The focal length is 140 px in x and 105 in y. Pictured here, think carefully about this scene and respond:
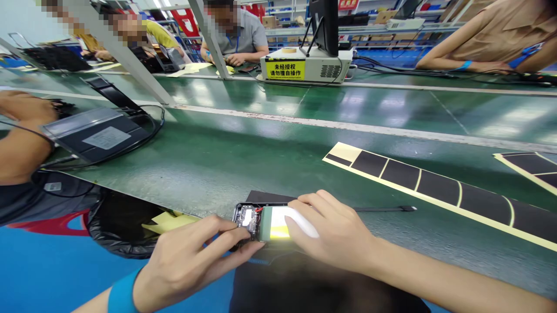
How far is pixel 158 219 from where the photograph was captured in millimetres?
627

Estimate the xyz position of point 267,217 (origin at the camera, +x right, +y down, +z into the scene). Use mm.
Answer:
(-16, 123, 207)

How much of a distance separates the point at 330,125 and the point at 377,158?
19.3cm

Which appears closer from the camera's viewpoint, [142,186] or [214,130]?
[142,186]

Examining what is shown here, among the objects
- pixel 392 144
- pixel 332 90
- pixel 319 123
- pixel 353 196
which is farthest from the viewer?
pixel 332 90

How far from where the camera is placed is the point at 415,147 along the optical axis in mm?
360

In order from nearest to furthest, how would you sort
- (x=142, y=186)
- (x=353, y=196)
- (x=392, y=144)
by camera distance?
(x=353, y=196) < (x=142, y=186) < (x=392, y=144)

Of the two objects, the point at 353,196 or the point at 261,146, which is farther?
the point at 261,146

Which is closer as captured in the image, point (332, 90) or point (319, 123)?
point (319, 123)

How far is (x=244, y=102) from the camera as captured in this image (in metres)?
1.269

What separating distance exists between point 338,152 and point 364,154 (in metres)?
0.064

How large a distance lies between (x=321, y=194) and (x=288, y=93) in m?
0.833

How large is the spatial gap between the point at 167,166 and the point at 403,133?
2.209ft

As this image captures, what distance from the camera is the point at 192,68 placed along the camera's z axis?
41.32 inches

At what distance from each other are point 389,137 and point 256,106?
5196mm

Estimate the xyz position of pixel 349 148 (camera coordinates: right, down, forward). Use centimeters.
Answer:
(19.1, -2.9, 35.9)

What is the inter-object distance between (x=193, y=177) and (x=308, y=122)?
0.395 meters

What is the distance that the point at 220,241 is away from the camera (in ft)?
0.459

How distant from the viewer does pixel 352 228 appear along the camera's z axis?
0.504 feet

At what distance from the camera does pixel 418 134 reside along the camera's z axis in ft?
1.297

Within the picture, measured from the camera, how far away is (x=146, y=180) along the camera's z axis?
1.067 ft

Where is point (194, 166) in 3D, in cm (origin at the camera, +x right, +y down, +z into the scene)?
(-21.3, 3.2, 34.6)

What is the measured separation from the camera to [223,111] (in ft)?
1.734
